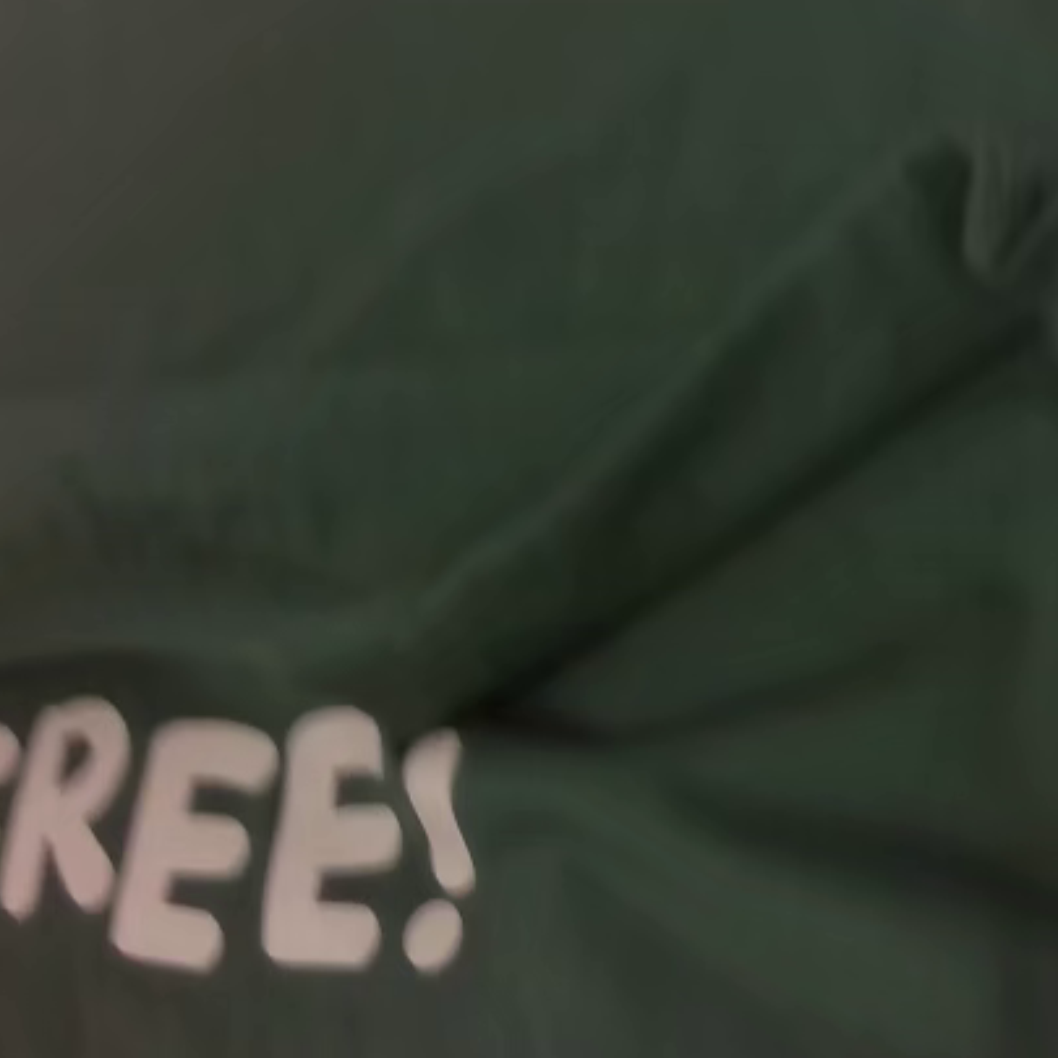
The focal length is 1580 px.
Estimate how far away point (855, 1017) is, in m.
0.277
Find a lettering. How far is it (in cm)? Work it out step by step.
Pixel: (181, 852)
Endpoints: (178, 969), (188, 719)
Apparent size = sqrt((188 - 178)^2 + (969 - 719)^2) = 250 px
Physical size: about 5.7 cm
Distance from the camera = focal length * physical size / apparent size = 1580 * 5.7 / 250 = 36.0 cm
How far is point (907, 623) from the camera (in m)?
0.300
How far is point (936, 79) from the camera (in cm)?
33.6
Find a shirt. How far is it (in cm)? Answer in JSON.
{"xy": [547, 346], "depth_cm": 36.2}
